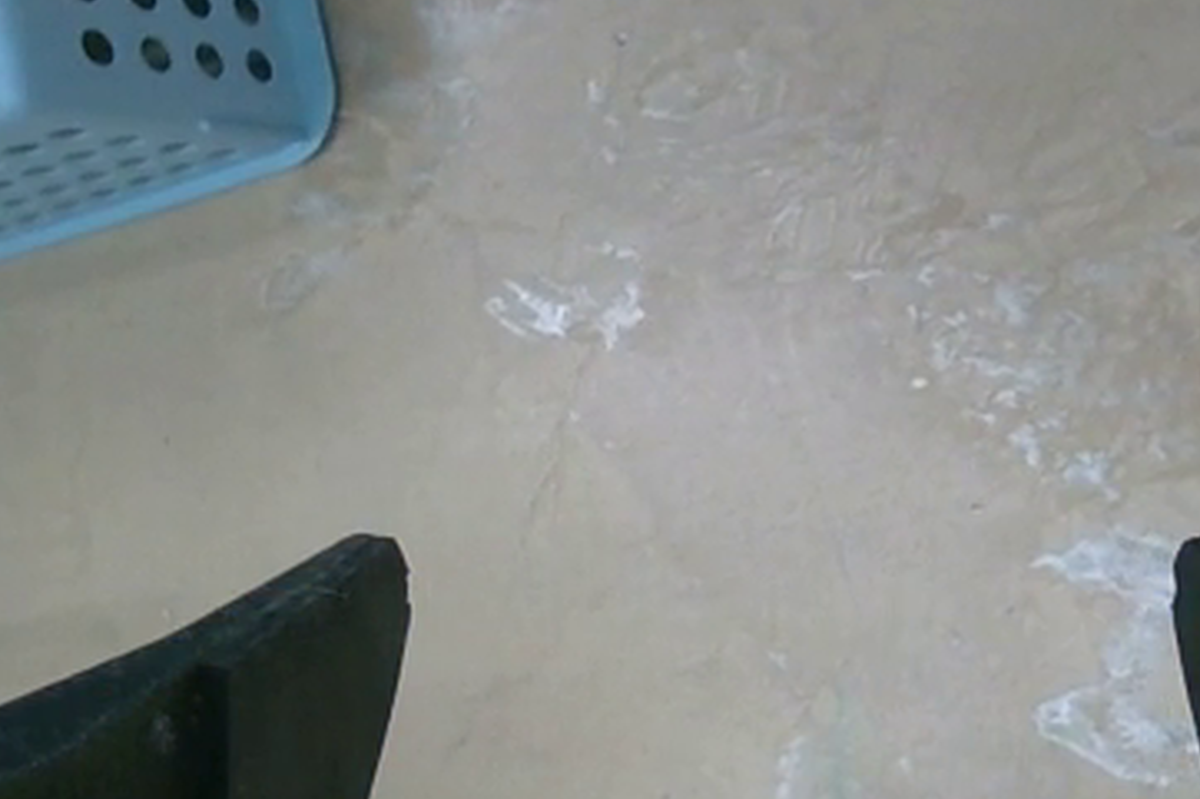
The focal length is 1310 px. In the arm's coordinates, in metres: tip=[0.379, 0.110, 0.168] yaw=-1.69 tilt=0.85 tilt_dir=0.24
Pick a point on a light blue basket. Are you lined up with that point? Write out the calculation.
Light blue basket: pixel (21, 24)
Where the gripper would land, going straight down: (1048, 421)
Offset right in the image: about -0.203 m
Offset up in the image: about 0.087 m
Image right, in the arm's axes = (cos(yaw), sin(yaw)) = (cos(-1.69), sin(-1.69)) = (-0.119, -0.993)
Image up, in the arm's axes = (-sin(yaw), cos(yaw)) = (0.993, -0.119)
Move = offset right * image right + offset up * image up = -0.203 * (-0.119, -0.993) + 0.087 * (0.993, -0.119) = (0.111, 0.191) m
Goal = tip + move = (0.379, 0.110) + (0.111, 0.191) = (0.490, 0.301) m
Distance to move = sqrt(0.111^2 + 0.191^2) = 0.221 m
Lined up (within 0.02 m)? 0.221 >= 0.02, so no
